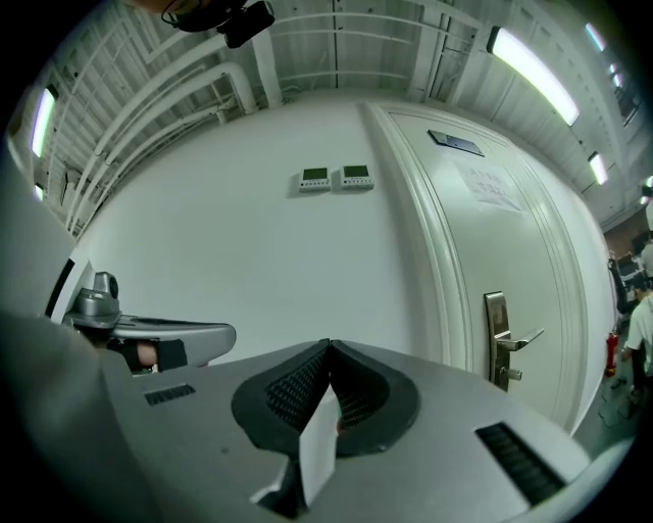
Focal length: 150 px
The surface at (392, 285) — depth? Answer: 296 mm.
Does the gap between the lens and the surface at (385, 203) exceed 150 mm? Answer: Yes.
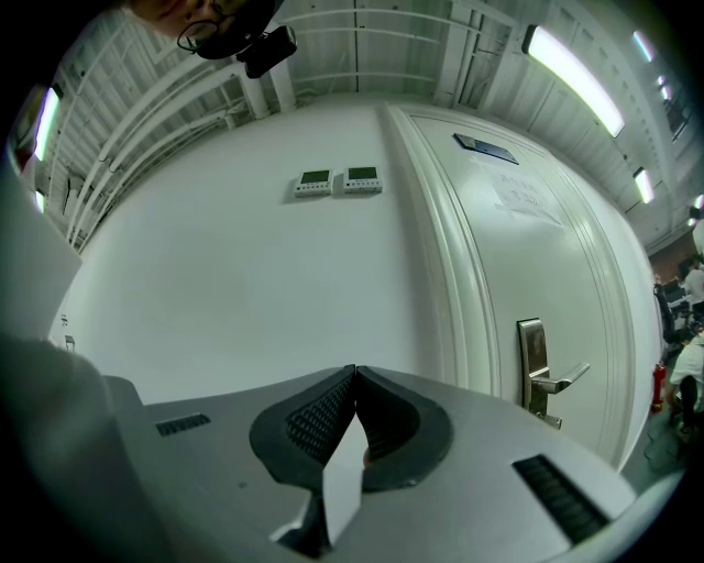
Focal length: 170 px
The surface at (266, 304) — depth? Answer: 265 mm.
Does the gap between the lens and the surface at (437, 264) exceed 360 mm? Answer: No.
